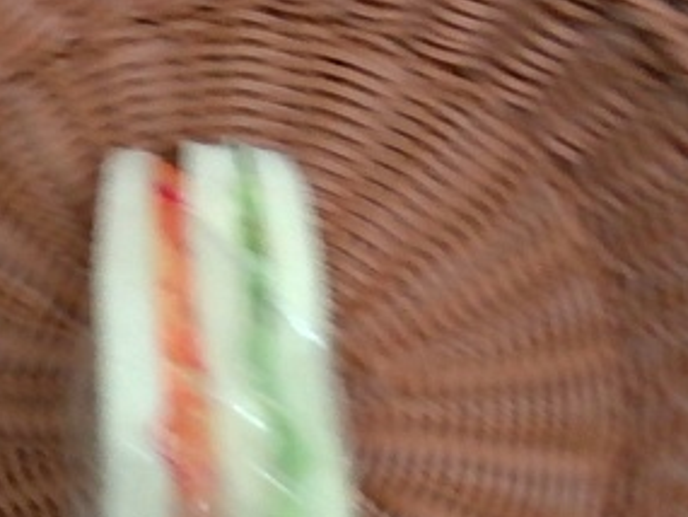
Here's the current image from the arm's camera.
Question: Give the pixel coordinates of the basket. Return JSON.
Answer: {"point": [599, 122]}

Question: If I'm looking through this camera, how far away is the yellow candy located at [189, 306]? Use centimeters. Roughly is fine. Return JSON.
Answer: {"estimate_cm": null}

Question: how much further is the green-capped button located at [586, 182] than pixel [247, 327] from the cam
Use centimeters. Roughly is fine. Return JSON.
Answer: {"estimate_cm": null}

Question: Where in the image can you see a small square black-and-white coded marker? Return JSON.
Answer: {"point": null}

